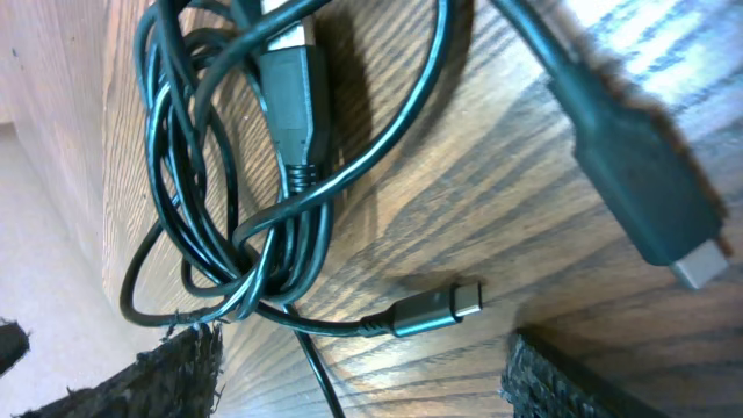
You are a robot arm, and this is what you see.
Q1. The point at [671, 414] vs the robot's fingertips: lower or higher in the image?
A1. Lower.

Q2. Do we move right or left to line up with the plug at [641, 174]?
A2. Right.

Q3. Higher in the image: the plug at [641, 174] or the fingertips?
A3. The plug at [641, 174].

